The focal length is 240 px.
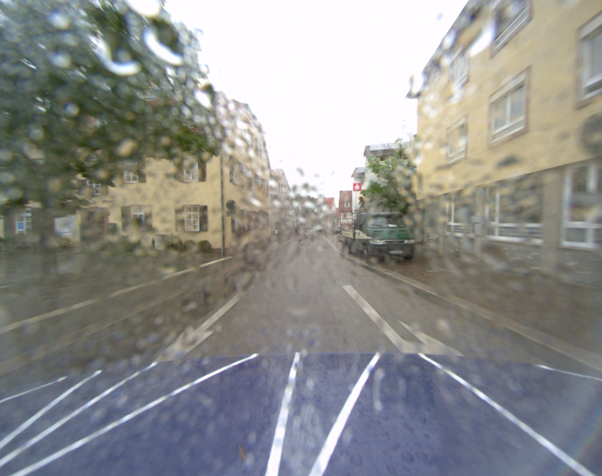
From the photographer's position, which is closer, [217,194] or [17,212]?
[17,212]

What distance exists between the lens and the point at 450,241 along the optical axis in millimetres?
12130

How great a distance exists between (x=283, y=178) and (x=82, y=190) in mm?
54636

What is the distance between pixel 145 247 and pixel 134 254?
0.69m

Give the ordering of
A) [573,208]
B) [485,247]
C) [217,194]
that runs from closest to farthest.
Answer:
[573,208], [485,247], [217,194]

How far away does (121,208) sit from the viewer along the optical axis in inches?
559

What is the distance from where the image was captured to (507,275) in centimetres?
772

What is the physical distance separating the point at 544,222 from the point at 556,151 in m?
1.91

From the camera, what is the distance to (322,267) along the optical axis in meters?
10.2

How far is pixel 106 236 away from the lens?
14473 millimetres

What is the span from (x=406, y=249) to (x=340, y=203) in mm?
48084

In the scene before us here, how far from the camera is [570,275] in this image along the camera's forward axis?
6199 millimetres

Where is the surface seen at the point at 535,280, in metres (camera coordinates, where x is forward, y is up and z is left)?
(6.96, -1.21, -6.72)

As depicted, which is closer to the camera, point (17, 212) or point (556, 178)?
point (17, 212)

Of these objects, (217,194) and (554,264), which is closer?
(554,264)

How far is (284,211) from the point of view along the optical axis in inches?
2387

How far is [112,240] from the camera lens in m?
13.3

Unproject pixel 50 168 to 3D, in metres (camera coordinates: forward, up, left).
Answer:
(5.63, 1.66, 6.00)

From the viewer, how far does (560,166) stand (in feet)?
20.6

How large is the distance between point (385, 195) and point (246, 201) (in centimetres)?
1242

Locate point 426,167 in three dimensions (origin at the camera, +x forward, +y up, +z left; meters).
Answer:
(14.57, 4.32, -7.60)

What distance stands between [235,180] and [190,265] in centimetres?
598

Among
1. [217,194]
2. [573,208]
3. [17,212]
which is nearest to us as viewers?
[17,212]
